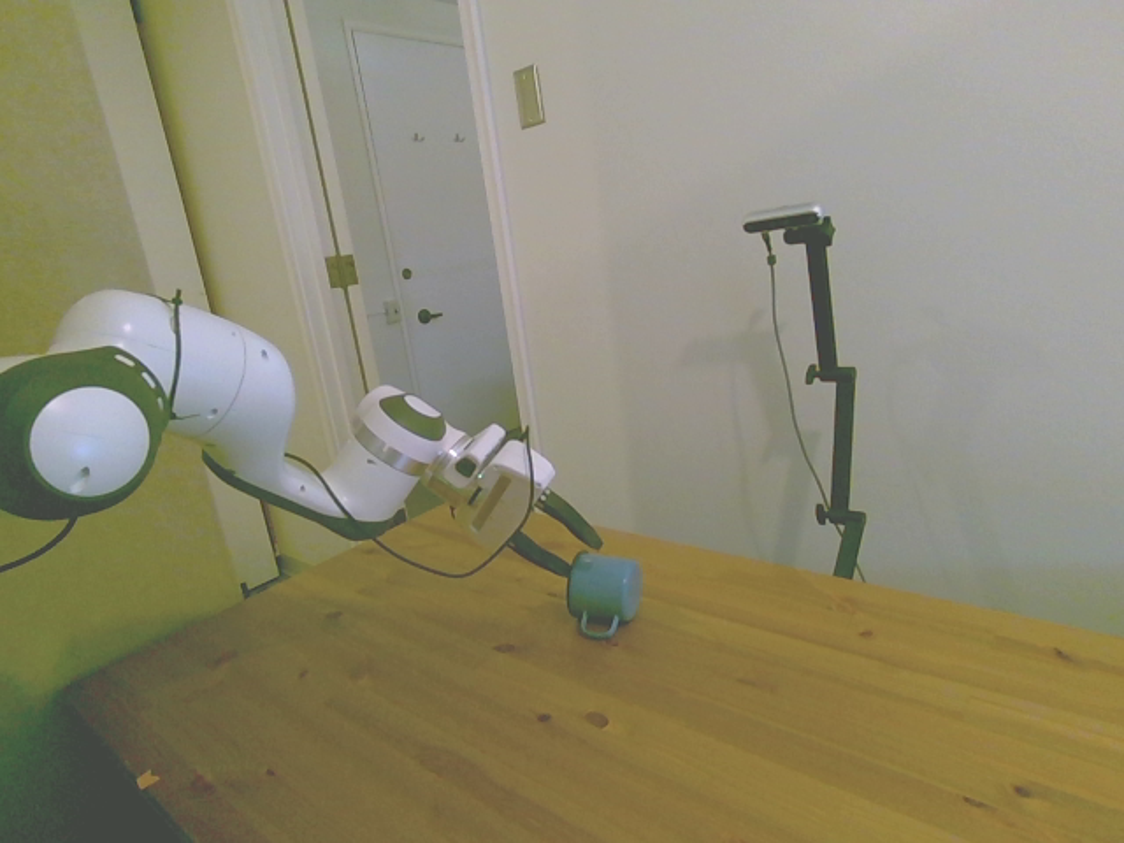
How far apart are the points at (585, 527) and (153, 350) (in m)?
0.521
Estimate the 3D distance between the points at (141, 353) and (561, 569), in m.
0.576
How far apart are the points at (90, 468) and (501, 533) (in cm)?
55.0
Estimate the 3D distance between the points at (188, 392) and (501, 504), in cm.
42.2
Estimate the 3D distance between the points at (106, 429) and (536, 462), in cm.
48.0
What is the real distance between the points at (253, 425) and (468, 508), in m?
0.366
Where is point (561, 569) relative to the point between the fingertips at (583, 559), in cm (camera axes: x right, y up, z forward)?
-3.0, -1.9, 2.4
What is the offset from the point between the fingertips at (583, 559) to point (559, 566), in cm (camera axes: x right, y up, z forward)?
-3.2, -1.5, 2.6
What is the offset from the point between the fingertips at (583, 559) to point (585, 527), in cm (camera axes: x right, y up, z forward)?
0.1, 4.7, -3.4
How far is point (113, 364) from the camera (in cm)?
45.9
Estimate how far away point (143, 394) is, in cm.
47.3
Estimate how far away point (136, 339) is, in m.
0.514
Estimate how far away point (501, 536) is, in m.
0.928
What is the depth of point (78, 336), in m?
0.501
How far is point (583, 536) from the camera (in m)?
0.864
